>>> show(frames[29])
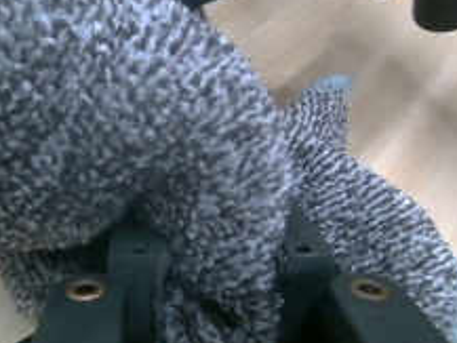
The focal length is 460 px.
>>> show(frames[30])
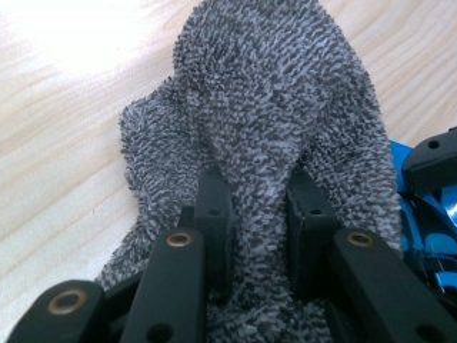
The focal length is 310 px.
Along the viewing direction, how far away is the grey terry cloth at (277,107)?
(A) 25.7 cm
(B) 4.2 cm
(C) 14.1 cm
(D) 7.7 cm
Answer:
D
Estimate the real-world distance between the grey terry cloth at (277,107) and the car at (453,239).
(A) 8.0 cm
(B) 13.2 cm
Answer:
A
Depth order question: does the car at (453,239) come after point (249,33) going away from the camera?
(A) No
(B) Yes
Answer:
B
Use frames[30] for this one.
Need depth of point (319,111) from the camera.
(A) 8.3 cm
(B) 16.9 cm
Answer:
A
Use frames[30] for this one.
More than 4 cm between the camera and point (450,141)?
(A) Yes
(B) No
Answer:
A
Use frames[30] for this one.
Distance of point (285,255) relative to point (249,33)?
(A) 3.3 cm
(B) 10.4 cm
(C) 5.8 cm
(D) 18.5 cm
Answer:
C
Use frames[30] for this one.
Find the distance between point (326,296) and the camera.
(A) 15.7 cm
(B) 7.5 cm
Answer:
B
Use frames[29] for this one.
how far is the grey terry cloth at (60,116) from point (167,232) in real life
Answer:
2.5 cm.
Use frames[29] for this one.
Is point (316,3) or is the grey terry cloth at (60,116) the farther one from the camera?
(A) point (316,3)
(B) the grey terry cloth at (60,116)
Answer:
A
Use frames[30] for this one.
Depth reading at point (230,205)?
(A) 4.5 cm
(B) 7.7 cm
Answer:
B
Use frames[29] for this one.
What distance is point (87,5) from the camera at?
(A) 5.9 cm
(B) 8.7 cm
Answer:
A
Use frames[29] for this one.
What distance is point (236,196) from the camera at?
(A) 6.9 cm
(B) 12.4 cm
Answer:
A
